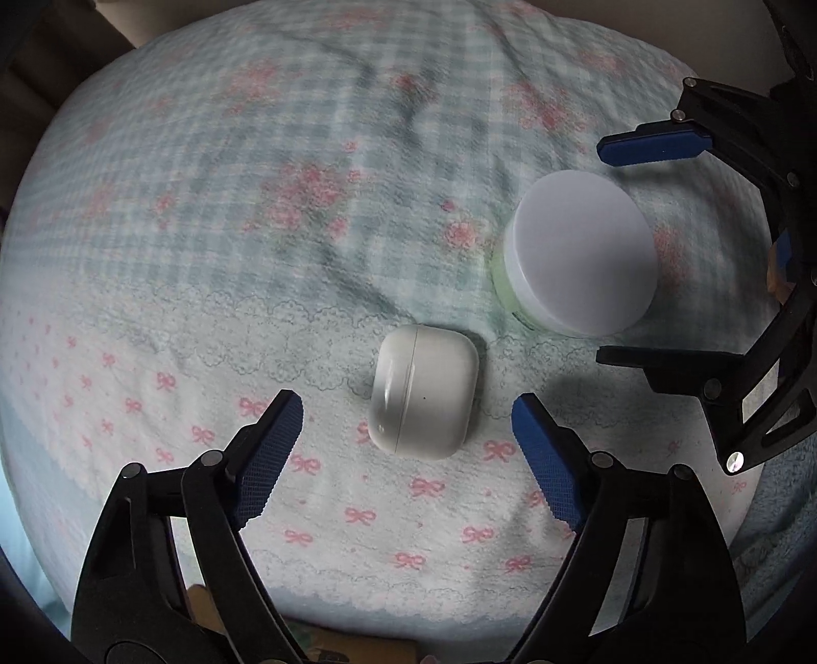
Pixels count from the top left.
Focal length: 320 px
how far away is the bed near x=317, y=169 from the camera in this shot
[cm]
15cm
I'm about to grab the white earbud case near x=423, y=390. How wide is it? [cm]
4cm
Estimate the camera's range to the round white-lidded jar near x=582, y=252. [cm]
10cm
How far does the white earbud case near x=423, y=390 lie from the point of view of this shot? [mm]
126mm
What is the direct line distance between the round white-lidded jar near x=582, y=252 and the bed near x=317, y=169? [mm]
131mm
